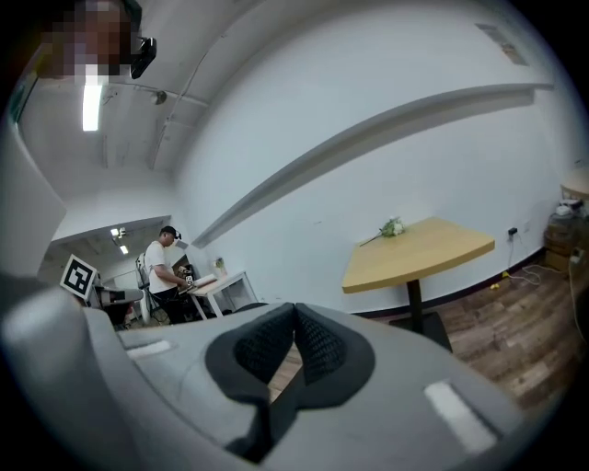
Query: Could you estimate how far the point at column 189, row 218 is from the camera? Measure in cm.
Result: About 207.9 cm from the camera.
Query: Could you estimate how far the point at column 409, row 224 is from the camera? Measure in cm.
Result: About 82.8 cm from the camera.
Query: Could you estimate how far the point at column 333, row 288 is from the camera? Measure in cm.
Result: About 122.0 cm from the camera.
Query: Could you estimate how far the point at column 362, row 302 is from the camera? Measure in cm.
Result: About 110.7 cm from the camera.
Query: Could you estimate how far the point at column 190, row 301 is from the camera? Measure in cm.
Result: About 219.6 cm from the camera.
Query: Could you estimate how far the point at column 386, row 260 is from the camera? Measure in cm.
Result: About 54.3 cm from the camera.
